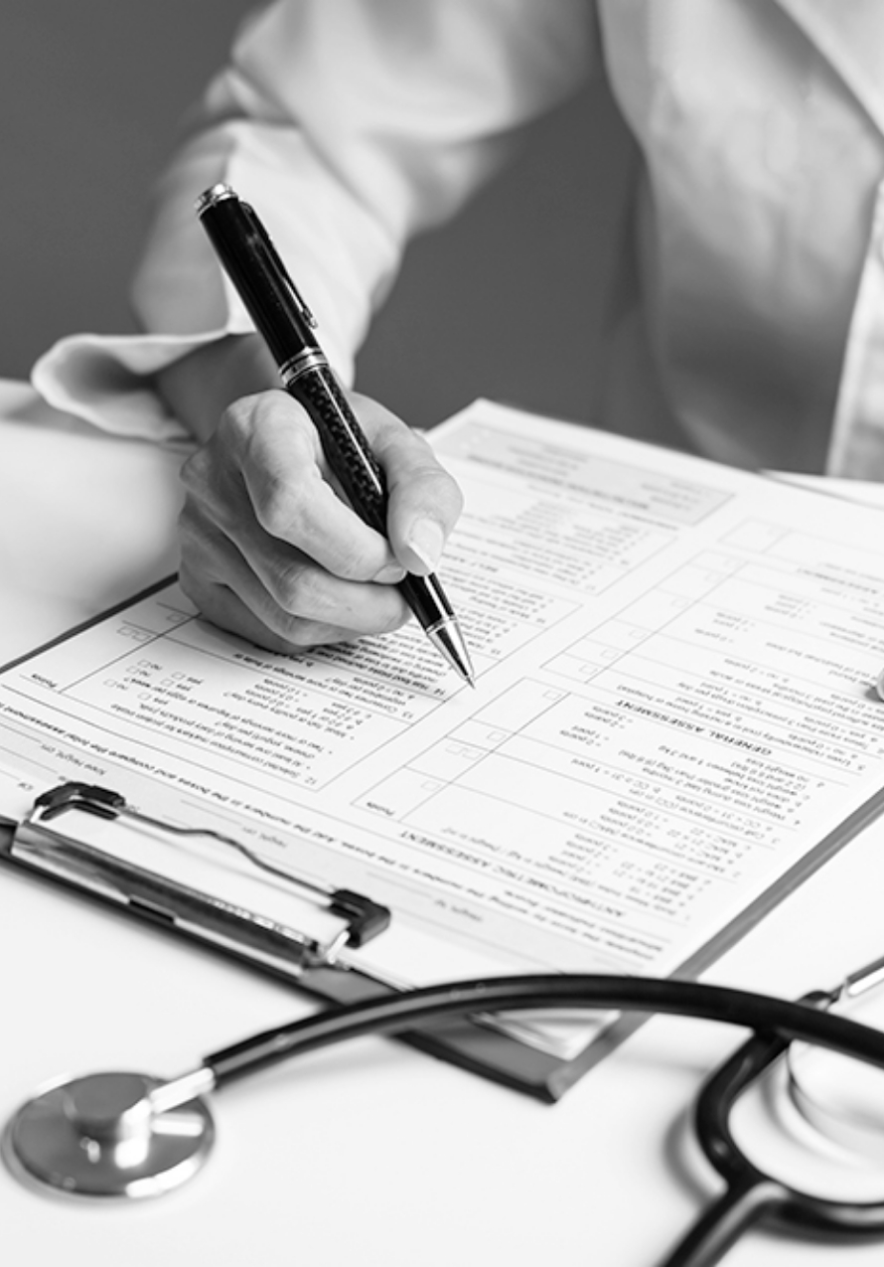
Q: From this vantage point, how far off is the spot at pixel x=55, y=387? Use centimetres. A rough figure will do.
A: It's 72 centimetres away.
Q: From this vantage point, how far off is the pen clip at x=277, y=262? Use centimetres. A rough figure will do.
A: It's 62 centimetres away.
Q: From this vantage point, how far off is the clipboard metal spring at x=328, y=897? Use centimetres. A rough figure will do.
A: It's 50 centimetres away.
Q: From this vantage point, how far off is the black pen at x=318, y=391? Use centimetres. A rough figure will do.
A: It's 60 centimetres away.
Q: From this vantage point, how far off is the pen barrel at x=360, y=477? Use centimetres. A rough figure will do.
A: It's 59 centimetres away.
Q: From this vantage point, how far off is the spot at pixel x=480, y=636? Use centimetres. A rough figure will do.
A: It's 59 centimetres away.
